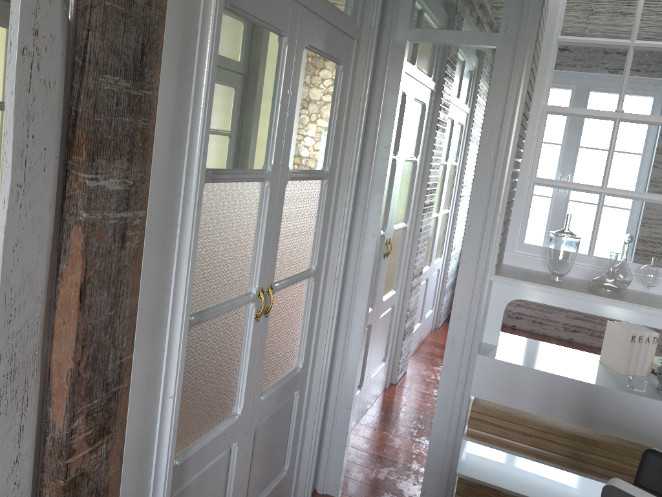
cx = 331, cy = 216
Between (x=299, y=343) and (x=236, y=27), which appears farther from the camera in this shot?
(x=299, y=343)

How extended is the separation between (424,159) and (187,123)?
107 inches

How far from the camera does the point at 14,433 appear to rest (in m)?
1.08

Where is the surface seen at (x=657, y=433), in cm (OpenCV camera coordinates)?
(126, 84, 221)

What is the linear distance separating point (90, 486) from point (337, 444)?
164 cm

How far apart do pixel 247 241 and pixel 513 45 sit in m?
1.34

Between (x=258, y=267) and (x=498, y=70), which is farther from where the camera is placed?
(x=498, y=70)

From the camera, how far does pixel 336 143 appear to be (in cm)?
236

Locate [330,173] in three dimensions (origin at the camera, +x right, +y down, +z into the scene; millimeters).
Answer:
(-4, -178, 2352)

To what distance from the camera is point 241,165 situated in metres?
1.72

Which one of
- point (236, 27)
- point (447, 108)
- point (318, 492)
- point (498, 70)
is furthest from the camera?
point (447, 108)

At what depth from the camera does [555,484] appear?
2.53 metres

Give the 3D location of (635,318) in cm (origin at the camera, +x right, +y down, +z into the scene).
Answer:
(126, 42, 238)

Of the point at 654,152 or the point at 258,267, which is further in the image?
the point at 654,152

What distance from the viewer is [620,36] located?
2.47 m

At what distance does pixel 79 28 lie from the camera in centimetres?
107

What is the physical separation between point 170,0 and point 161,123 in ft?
0.85

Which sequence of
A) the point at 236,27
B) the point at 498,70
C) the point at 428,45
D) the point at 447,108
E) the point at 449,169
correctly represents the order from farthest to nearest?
the point at 449,169
the point at 447,108
the point at 428,45
the point at 498,70
the point at 236,27

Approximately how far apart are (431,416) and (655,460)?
218cm

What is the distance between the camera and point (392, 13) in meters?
2.45

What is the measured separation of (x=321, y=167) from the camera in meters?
2.30

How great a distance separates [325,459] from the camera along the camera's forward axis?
272 centimetres

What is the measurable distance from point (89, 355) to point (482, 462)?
206 centimetres
